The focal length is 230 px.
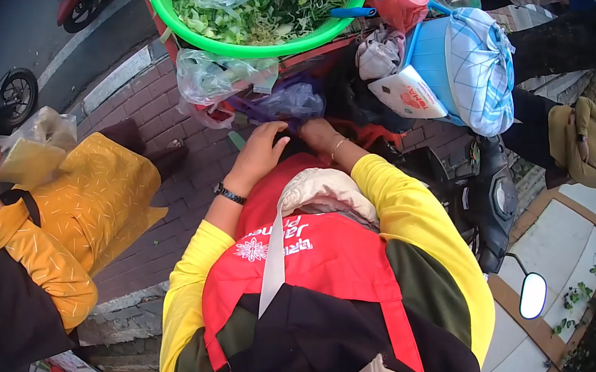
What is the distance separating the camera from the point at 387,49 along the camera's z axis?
401 millimetres

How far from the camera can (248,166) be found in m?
0.404

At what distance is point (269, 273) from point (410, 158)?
0.919 metres

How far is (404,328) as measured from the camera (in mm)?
157

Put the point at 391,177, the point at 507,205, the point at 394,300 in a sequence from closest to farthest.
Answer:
1. the point at 394,300
2. the point at 391,177
3. the point at 507,205

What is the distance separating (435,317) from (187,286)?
13.55 inches

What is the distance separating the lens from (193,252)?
0.365 meters

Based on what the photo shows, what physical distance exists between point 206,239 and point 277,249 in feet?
0.539

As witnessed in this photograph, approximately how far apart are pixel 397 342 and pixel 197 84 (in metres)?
0.406

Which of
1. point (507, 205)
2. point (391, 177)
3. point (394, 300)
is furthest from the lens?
point (507, 205)

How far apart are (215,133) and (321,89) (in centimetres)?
85.4

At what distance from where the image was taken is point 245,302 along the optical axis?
223 millimetres

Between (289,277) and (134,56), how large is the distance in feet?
4.793

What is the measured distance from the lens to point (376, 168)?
0.444 meters

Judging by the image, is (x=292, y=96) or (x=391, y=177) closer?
(x=391, y=177)

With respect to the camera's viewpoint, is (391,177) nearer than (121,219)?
Yes

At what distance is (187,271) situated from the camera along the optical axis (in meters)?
0.348

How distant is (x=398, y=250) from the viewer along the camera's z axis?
23.3 cm

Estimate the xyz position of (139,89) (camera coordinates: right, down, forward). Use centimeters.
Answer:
(-91.5, -56.5, 103.4)

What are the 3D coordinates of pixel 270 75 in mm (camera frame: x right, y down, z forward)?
(-46, -185, 356)

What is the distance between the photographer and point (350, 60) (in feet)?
1.484

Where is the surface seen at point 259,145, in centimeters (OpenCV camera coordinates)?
(-6.8, -7.3, 41.2)
